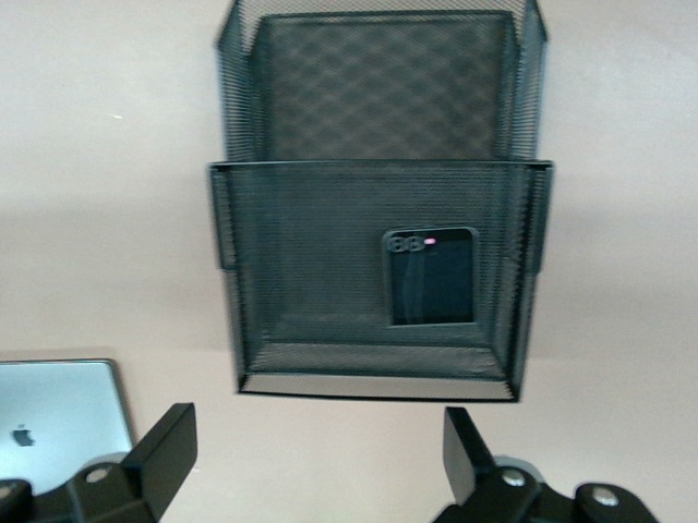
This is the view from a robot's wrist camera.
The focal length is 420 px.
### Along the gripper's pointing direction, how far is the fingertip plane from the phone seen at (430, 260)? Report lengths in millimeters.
174 millimeters

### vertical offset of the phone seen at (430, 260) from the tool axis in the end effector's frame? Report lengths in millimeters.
up: 42 millimeters

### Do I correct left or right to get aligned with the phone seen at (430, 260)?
right

